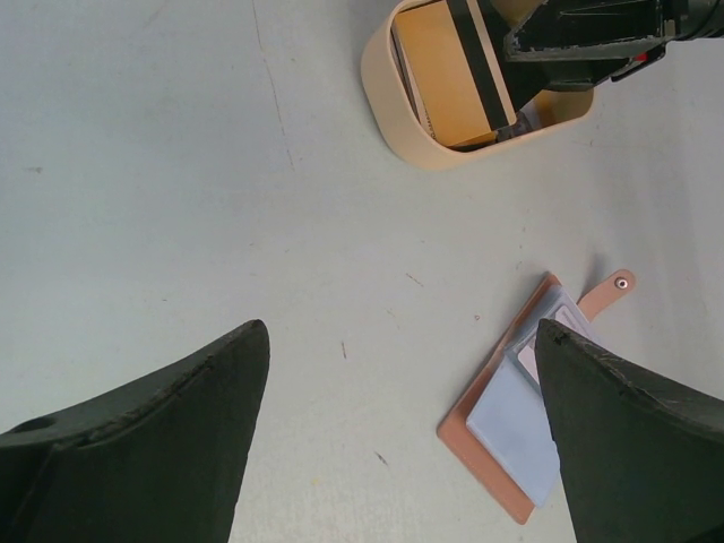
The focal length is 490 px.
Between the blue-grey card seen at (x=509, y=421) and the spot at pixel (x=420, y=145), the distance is 19.4 centimetres.
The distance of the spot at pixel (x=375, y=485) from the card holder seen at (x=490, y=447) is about 8.2 centimetres.
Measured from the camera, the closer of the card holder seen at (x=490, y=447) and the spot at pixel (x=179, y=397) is the spot at pixel (x=179, y=397).
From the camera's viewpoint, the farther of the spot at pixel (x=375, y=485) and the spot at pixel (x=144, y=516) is the spot at pixel (x=375, y=485).
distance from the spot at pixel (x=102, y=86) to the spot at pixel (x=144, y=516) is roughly 23.4 centimetres
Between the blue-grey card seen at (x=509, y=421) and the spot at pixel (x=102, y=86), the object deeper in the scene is the blue-grey card seen at (x=509, y=421).
